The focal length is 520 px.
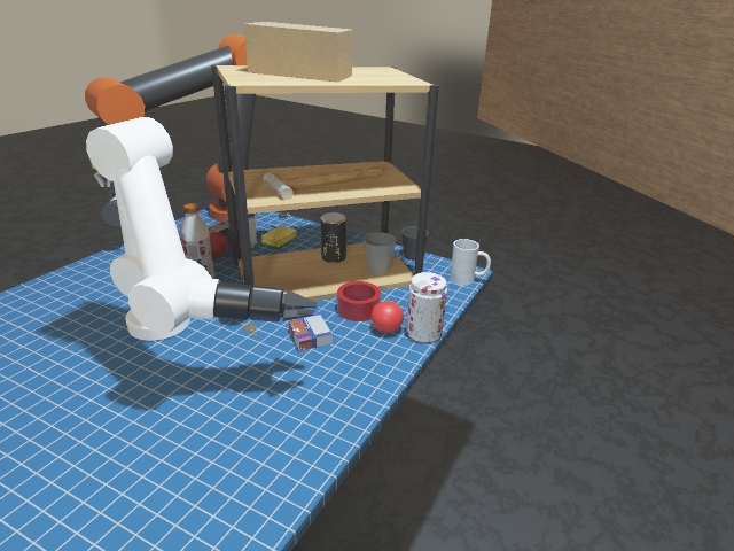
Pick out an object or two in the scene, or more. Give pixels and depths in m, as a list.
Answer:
- jar [426,307]: 1.071 m
- cup [379,254]: 1.310 m
- can [333,238]: 1.358 m

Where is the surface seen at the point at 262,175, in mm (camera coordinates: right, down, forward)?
(-250, -242, 1276)

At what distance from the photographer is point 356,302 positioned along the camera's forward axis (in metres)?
1.169

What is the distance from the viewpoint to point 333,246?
4.494ft

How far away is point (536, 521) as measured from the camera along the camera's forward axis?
5.041 feet

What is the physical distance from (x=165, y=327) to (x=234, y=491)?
0.288m

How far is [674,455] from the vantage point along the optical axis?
1.758 metres

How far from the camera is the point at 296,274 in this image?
1341mm

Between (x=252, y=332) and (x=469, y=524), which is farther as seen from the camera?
(x=469, y=524)

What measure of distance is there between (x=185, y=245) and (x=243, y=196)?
0.936ft

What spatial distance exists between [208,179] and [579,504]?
1542mm

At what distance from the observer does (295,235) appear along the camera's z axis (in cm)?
154.8

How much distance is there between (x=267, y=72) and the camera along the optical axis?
3.611 ft

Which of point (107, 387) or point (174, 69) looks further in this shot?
point (174, 69)

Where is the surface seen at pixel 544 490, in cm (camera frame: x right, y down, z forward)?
(57.1, 69.3, 163.2)

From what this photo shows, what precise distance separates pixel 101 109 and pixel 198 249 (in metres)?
0.422

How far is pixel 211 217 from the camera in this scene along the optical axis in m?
1.674

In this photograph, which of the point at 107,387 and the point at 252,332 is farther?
the point at 252,332
